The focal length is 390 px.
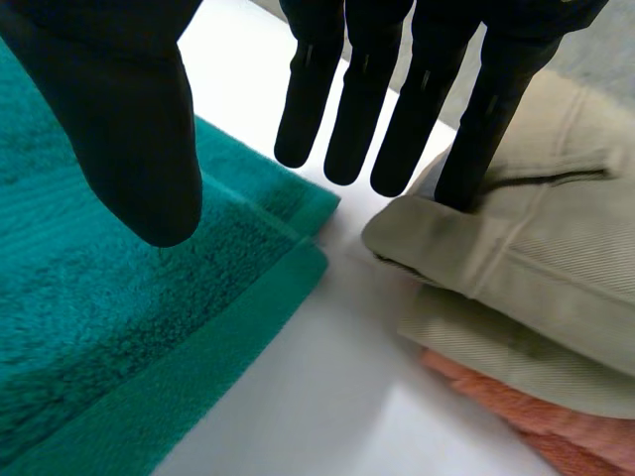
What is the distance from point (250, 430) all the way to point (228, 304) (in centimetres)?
4.3

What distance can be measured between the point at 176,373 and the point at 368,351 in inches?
2.79

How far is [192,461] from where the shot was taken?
3.93 inches

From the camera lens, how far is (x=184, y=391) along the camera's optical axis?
11.2 centimetres

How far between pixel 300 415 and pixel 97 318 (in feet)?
0.221

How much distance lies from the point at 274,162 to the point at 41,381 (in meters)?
0.150

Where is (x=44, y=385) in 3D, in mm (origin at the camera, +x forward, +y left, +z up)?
(99, 69, -39)

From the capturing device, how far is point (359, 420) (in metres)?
0.126

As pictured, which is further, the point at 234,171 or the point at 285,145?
the point at 234,171

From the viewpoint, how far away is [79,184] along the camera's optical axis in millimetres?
146

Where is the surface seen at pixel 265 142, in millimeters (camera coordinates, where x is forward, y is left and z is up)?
(242, 30, 57)

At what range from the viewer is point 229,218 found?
0.540 ft

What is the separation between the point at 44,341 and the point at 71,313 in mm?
10

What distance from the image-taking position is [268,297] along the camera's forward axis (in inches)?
5.76

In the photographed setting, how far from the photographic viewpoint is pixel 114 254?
0.435 feet

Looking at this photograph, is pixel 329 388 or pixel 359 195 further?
pixel 359 195

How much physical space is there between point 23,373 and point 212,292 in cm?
5.7

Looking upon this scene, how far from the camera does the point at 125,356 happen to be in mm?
111

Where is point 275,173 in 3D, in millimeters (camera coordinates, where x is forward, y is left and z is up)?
(210, 21, 33)

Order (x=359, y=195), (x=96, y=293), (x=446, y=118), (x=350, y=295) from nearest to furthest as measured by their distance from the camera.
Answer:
(x=96, y=293) < (x=350, y=295) < (x=359, y=195) < (x=446, y=118)

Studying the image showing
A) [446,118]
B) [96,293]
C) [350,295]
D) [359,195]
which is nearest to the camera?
[96,293]

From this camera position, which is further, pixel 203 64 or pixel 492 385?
pixel 203 64

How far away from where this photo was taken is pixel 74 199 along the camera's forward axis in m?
0.141
